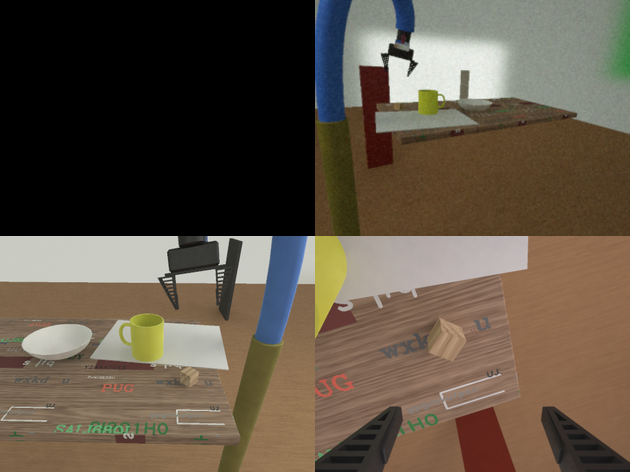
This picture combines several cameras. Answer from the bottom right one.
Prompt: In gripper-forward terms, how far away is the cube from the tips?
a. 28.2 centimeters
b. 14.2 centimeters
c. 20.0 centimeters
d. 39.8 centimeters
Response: b.

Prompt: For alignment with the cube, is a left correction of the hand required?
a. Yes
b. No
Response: a.

